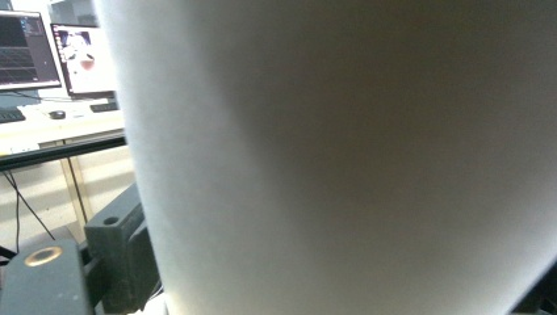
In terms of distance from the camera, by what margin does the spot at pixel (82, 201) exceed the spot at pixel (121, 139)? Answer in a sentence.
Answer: Measured from the camera, the spot at pixel (82, 201) sits behind the spot at pixel (121, 139) by 0.31 m.
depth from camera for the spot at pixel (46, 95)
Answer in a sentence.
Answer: The spot at pixel (46, 95) has a depth from the camera of 1.46 m.
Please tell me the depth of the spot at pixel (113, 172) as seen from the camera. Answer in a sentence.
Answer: Seen from the camera, the spot at pixel (113, 172) lies at a depth of 1.48 m.
